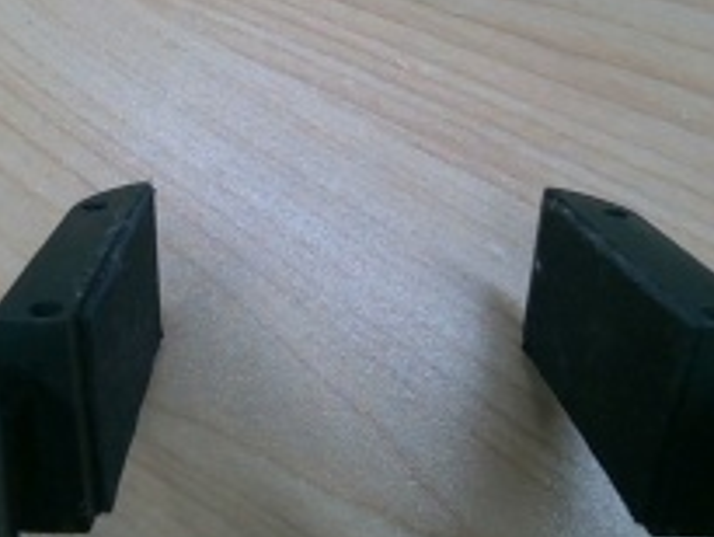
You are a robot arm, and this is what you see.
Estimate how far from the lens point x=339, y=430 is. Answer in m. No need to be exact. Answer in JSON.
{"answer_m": 0.10}
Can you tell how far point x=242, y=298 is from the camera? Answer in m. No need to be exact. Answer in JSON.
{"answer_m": 0.11}
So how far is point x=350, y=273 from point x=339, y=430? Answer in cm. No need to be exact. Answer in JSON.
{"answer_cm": 2}
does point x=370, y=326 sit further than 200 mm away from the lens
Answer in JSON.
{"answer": false}
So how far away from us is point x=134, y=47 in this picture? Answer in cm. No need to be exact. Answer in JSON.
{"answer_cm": 13}
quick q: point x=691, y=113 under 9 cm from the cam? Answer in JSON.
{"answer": false}
